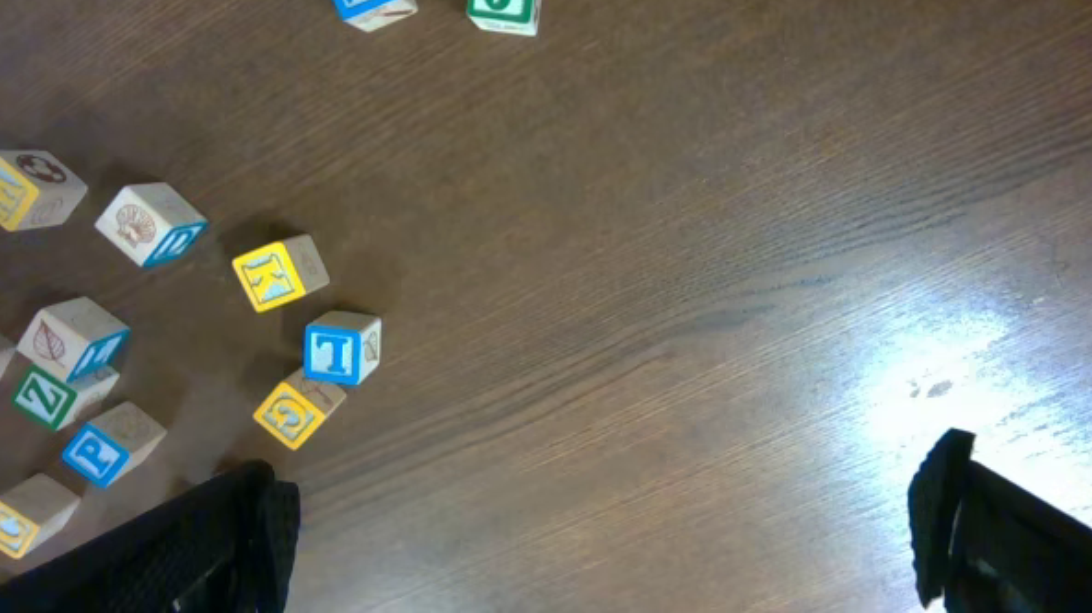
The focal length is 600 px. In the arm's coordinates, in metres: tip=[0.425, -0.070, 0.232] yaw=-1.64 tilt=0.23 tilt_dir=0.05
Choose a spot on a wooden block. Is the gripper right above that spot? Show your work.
Wooden block: pixel (72, 339)
Where the gripper would land: (588, 258)
Error right in the picture ≈ -0.278 m
Error up in the picture ≈ -0.044 m
Picture right, in the arm's axes = (cos(yaw), sin(yaw)) = (cos(-1.64), sin(-1.64)) = (-0.069, -0.998)
Picture up, in the arm's axes = (-sin(yaw), cos(yaw)) = (0.998, -0.069)
Move = error right × picture right + error up × picture up = -0.278 × (-0.069, -0.998) + (-0.044) × (0.998, -0.069) = (-0.025, 0.280) m
New position = tip + move = (0.425, -0.070) + (-0.025, 0.280) = (0.400, 0.210) m
Distance to move = √((-0.025)² + 0.280²) = 0.281 m
Lined up (within 0.02 m)? 0.281 ≥ 0.02, so no
